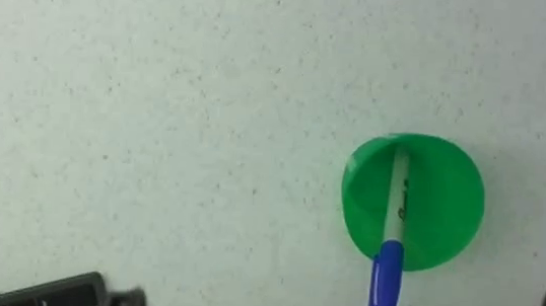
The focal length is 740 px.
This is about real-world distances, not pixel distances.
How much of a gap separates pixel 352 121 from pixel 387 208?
0.262ft

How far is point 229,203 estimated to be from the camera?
1.647 ft

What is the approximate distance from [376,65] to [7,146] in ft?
0.809

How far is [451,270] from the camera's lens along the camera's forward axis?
1.708ft

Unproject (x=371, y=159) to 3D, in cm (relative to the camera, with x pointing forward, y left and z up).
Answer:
(44.0, -5.6, -0.4)

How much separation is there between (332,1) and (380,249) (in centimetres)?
16.0

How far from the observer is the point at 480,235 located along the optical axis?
517 millimetres

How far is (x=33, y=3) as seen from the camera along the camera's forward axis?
46.9 centimetres

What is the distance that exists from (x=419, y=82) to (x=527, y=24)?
0.239 feet

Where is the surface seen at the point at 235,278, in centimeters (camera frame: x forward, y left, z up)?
(51.2, 2.6, -8.7)

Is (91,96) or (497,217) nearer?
(91,96)

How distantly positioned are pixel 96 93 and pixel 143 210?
84 mm

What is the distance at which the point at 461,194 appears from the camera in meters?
0.435

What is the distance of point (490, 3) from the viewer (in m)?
0.490

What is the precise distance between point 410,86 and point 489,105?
5.3 cm

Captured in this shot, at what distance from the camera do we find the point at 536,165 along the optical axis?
0.511 m

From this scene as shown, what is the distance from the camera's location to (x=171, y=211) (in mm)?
500

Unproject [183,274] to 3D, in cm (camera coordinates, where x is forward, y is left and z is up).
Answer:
(50.9, 6.2, -8.4)

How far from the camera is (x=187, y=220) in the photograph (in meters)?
0.502
